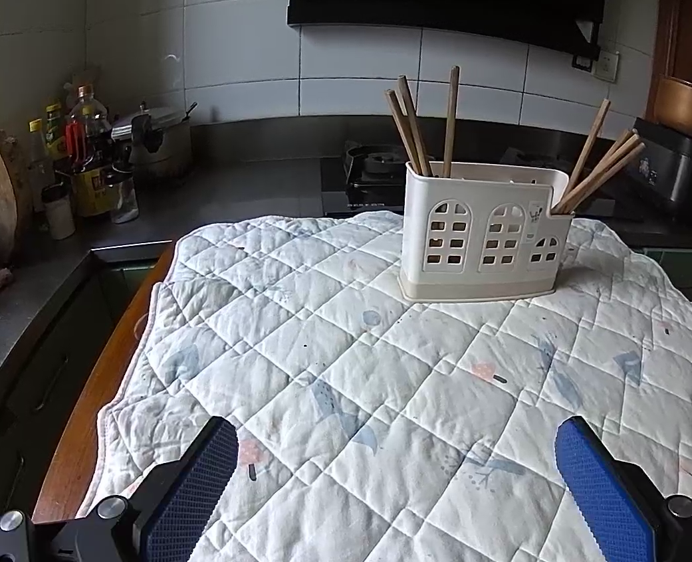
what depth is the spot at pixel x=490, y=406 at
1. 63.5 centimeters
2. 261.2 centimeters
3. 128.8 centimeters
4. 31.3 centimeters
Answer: 4. 31.3 centimeters
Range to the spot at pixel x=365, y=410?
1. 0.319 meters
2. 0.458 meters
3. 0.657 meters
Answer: 1. 0.319 meters
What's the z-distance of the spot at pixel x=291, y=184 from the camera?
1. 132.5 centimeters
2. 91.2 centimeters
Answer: 2. 91.2 centimeters
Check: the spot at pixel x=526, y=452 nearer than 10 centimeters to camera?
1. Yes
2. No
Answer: 2. No
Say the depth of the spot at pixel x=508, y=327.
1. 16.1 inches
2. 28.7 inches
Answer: 1. 16.1 inches
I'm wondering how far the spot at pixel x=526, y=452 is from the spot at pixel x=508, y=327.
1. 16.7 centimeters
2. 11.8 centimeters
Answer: 1. 16.7 centimeters
